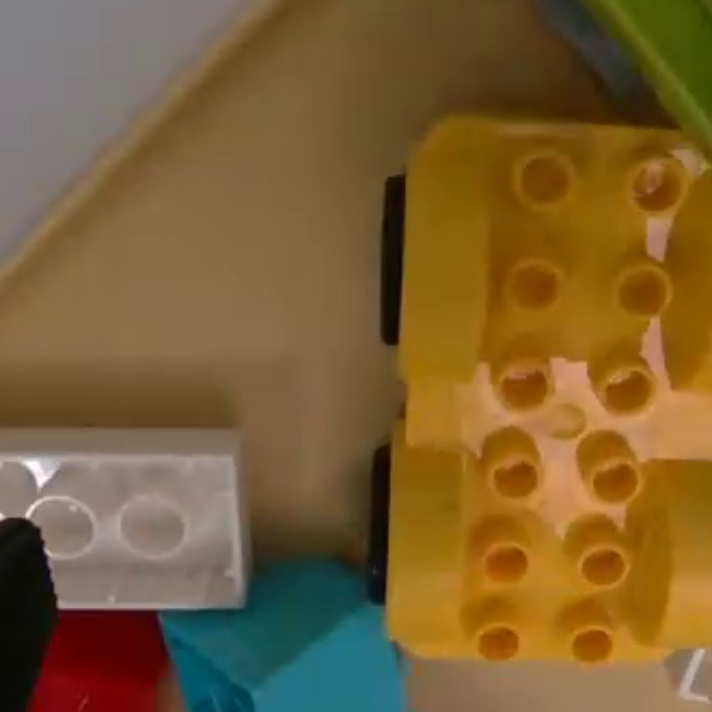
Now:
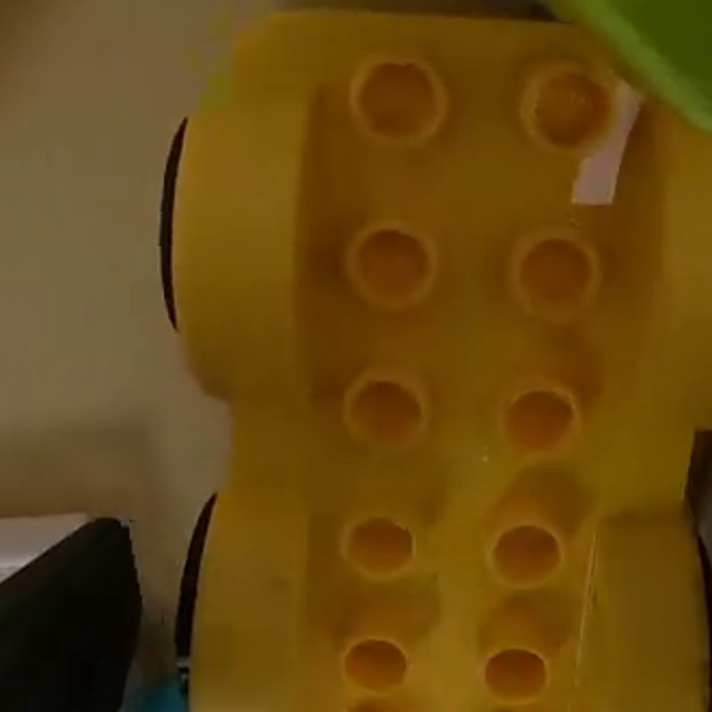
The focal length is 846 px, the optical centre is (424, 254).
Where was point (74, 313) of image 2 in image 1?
[239, 278]
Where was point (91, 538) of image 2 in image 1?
on the gripper
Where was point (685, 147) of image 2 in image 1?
out of view
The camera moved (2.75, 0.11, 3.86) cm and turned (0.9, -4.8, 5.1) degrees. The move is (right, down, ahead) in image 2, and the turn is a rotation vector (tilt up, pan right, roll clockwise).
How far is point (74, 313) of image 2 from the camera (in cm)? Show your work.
Same point in image 1: (239, 278)
Lens distortion: small
Corrected for the turn = (239, 278) rotated by (-0.9, 4.8, -5.1) degrees = (315, 304)
Disparity in x = 315 - 74 = 241 px
Pixels from centre = 315 - 424 = -109 px
Depth = (focal length × move right - pixels from centre × move ahead) / disparity = (846 × 2.75 - (-109) × 3.86) / 241 = (2326.5 - (-420.74)) / 241 = 2747.24 / 241 = 11.4 cm
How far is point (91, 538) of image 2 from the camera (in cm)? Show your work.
Same point in image 1: it moves with the camera, so can't triangulate
Estimated depth ≈ 8.5 cm
